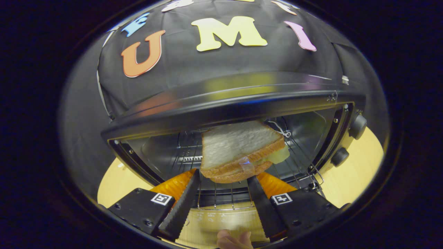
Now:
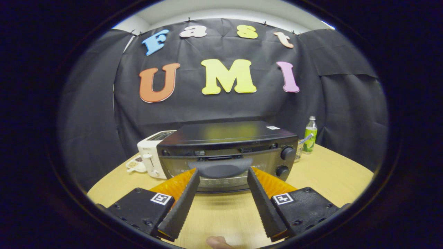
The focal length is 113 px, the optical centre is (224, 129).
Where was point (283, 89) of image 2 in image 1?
[299, 45]
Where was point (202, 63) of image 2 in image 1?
[192, 23]
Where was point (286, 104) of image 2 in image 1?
[304, 61]
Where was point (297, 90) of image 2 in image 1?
[314, 49]
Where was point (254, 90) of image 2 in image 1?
[265, 43]
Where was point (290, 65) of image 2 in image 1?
[300, 26]
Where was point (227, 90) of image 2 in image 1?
[230, 43]
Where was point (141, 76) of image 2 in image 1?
[123, 54]
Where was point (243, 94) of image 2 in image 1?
[251, 47]
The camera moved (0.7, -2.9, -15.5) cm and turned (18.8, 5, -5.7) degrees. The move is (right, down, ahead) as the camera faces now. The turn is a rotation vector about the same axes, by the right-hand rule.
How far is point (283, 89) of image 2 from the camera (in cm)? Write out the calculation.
In image 1: (299, 45)
Lens distortion: too large to triangulate
Depth by eye ≈ 67.2 cm
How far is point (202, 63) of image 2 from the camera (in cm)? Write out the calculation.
In image 1: (192, 23)
Lens distortion: too large to triangulate
Depth by eye ≈ 62.8 cm
